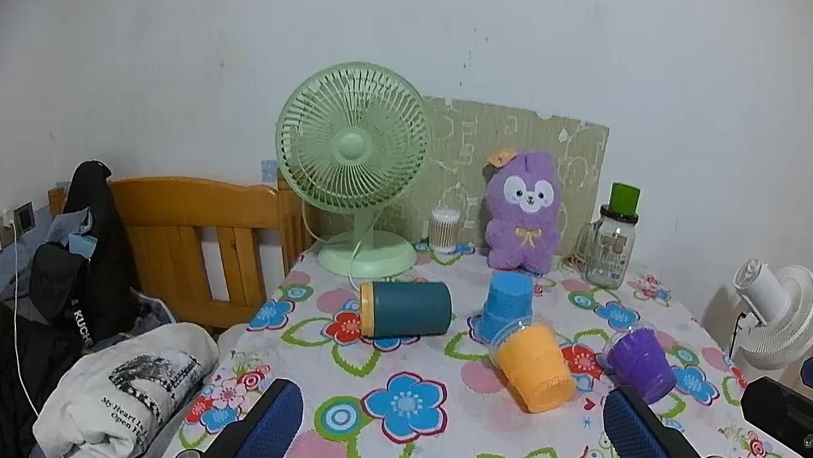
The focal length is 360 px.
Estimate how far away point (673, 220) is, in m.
0.72
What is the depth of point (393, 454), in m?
0.29
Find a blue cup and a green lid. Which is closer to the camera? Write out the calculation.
Blue cup: pixel (507, 304), depth ≈ 41.0 cm
Green lid: pixel (623, 200), depth ≈ 55.8 cm
Depths: 41.0 < 55.8
Answer: blue cup
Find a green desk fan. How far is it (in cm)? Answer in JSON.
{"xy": [353, 131], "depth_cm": 42.4}
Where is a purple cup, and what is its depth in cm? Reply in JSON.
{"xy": [636, 357], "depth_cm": 36.2}
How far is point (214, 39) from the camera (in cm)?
50.5
